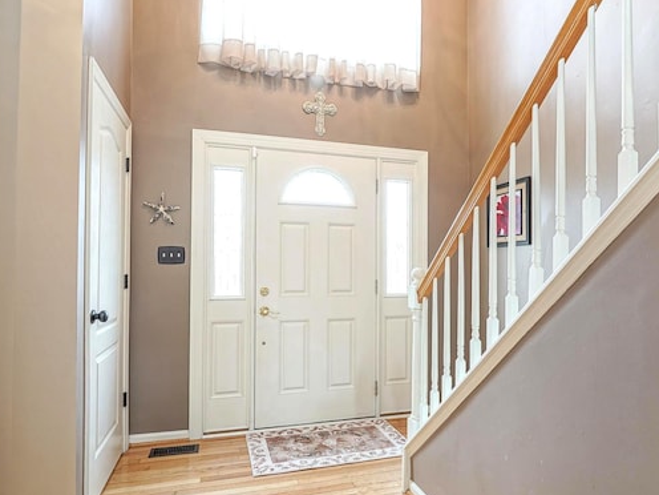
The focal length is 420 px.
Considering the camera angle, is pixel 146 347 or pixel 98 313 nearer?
pixel 98 313

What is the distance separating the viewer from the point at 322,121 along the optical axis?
10.8ft

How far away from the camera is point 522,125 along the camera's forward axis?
1.52m

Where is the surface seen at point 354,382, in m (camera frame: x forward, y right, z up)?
(3.27, 0.20, -1.06)

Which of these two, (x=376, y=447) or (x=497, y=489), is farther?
(x=376, y=447)

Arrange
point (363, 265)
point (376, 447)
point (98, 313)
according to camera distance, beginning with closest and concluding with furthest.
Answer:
point (98, 313) < point (376, 447) < point (363, 265)

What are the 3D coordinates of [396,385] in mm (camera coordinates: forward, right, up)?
(3357, 552, -1118)

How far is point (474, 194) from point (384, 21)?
229cm

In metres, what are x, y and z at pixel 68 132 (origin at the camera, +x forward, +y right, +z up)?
(1.85, -1.08, 0.48)

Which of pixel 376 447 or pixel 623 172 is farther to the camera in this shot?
pixel 376 447

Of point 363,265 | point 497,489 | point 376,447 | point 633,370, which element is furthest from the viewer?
point 363,265

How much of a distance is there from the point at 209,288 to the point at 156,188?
2.56 feet

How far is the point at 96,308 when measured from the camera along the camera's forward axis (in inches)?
87.0

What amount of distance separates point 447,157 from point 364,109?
81 cm

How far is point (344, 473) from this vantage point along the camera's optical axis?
95.4 inches

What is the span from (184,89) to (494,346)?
107 inches

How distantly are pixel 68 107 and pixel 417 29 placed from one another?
271 centimetres

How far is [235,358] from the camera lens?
3.10 meters

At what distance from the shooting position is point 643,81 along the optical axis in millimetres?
1954

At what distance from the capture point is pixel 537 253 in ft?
4.64

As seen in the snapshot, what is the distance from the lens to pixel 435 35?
3544 mm

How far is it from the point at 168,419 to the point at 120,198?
4.99 feet

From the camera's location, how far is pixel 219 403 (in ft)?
10.0
